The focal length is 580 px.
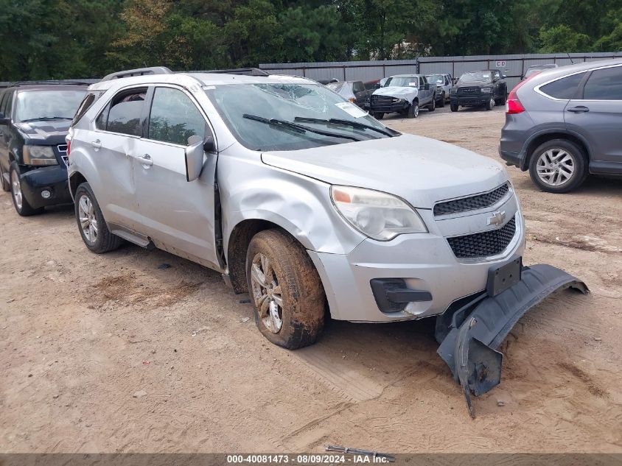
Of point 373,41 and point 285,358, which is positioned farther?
point 373,41

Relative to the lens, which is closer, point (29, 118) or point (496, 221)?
point (496, 221)

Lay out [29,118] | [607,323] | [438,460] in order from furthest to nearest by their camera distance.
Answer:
[29,118]
[607,323]
[438,460]

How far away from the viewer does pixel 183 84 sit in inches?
187

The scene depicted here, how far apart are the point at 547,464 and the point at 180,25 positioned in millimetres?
35145

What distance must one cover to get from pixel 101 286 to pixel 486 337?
362 cm

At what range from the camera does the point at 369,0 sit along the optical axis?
4234 cm

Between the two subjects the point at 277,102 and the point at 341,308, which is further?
the point at 277,102

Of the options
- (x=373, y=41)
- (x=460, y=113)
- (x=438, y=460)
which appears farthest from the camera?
(x=373, y=41)

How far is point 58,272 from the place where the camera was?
234 inches

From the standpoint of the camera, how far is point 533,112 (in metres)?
8.18

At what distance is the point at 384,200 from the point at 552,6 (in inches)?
2079

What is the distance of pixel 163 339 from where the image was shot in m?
4.31

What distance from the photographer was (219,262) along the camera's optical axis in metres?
4.42

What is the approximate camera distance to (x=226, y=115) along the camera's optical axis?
4375 mm

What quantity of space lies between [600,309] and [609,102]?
4.25 meters

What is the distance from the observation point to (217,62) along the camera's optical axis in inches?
1443

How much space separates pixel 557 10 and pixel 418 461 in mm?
54276

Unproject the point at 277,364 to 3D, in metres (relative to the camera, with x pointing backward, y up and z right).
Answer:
(-3.83, -0.87, -0.22)

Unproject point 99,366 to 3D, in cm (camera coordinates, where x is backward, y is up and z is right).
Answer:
(-394, -91, -143)

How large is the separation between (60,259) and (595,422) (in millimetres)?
5436

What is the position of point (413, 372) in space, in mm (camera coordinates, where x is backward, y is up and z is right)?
(-3664, -880, 645)

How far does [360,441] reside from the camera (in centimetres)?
301
